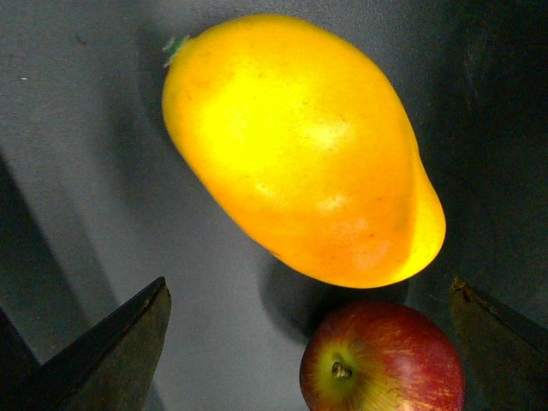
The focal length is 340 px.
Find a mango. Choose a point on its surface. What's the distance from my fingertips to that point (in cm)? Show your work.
Where the fingertips would meet: at (301, 285), depth: about 10.0 cm
Mango: at (300, 145), depth: about 8.2 cm
Ahead = object depth - fingertip depth = 8.2 - 10.0 = -1.8 cm
Right of the fingertips: about -0.2 cm
Down from the fingertips: about -3.8 cm
Total distance = sqrt(ahead^2 + right^2 + down^2) = sqrt((-1.8)^2 + (-0.2)^2 + (-3.8)^2) = 4.2 cm
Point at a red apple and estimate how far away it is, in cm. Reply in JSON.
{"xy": [381, 360], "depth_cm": 13.4}
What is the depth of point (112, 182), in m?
0.13
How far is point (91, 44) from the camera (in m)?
0.11
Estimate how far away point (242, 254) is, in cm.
15.7
